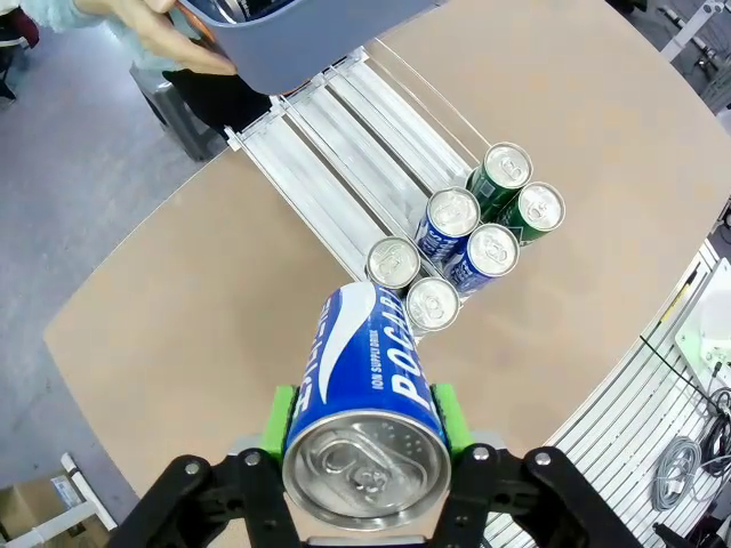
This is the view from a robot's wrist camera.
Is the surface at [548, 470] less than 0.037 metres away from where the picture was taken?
No.
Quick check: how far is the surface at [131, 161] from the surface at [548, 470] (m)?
Roughly 1.832 metres.
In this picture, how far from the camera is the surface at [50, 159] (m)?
Roughly 1.505 metres.
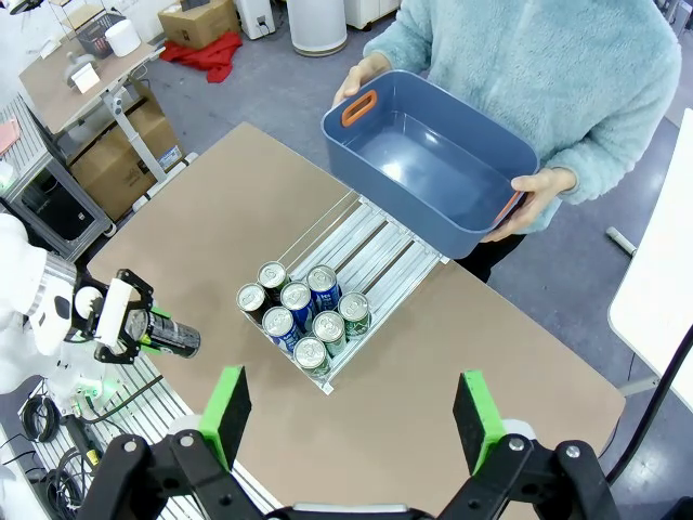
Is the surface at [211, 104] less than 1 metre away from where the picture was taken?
No.
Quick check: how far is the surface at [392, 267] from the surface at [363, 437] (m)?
Roughly 0.347 metres.
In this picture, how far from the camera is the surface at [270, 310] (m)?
Roughly 0.638 metres.
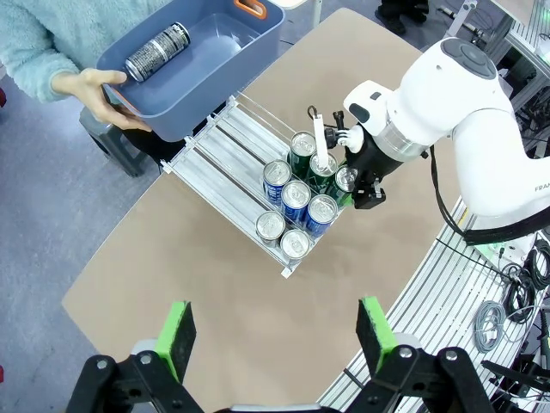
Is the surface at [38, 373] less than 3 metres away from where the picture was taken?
Yes.
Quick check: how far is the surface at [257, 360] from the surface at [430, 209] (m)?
Roughly 0.522 metres.
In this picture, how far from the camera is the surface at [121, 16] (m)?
Roughly 0.459 metres.
